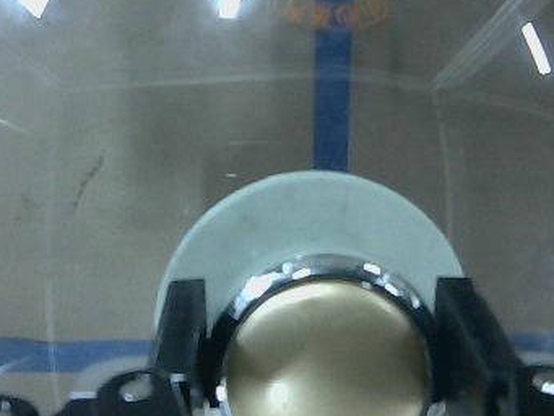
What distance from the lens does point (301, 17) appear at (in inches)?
7.93

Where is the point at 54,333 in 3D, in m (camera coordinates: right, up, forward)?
(-0.063, -0.036, 0.220)

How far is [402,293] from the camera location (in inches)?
5.35

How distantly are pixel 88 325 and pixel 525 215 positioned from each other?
0.421 ft

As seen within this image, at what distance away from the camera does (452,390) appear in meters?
0.147

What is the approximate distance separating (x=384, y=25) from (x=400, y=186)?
4.5 centimetres

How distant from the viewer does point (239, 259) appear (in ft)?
0.492

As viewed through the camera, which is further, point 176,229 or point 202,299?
point 176,229

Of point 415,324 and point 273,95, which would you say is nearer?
point 415,324

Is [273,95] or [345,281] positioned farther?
[273,95]

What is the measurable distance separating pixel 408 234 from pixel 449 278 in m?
0.012

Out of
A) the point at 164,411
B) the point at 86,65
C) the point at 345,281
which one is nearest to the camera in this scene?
the point at 164,411

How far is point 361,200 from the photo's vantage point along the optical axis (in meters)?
0.158

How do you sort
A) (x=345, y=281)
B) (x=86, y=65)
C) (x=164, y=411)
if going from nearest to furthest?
(x=164, y=411)
(x=345, y=281)
(x=86, y=65)

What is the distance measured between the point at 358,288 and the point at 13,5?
4.80 inches

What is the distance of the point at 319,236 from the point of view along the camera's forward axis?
0.150 m

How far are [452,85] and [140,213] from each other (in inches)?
3.67

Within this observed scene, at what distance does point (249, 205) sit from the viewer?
0.509ft

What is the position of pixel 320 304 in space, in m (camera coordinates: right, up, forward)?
(0.008, -0.017, 0.133)

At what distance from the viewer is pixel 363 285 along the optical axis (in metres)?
0.133

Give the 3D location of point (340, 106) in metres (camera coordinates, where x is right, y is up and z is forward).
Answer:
(0.017, 0.028, 0.208)

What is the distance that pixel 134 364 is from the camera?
22.2cm

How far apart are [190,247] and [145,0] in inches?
3.03
